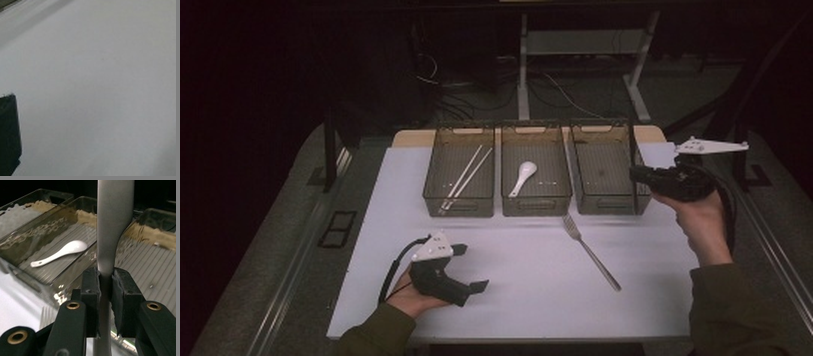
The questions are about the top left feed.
* **depth to point (77, 77):** 18.4 cm
* **line length point (158, 2) to point (142, 57):** 8.3 cm
* **distance camera to point (76, 116):** 16.4 cm
* **more distant of point (72, 135) / point (158, 2):** point (158, 2)
* **real distance point (173, 0) to point (72, 135):** 17.9 cm
* **front-most of point (173, 0), point (127, 37):** point (127, 37)
* **point (142, 57) depth (from camera):** 20.1 cm
